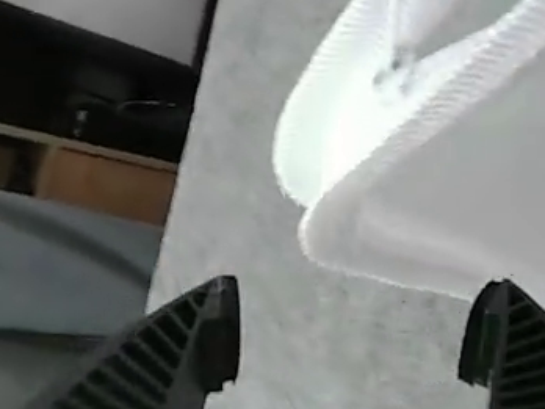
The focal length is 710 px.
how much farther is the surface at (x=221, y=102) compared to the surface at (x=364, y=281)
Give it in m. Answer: 0.147 meters
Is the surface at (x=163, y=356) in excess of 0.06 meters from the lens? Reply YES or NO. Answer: YES
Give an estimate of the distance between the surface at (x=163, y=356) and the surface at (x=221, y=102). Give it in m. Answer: 0.467 meters
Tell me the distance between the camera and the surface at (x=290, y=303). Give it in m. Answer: 0.462 meters
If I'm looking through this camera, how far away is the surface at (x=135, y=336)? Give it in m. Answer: 0.110 meters
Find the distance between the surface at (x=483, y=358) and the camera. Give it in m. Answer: 0.104 meters
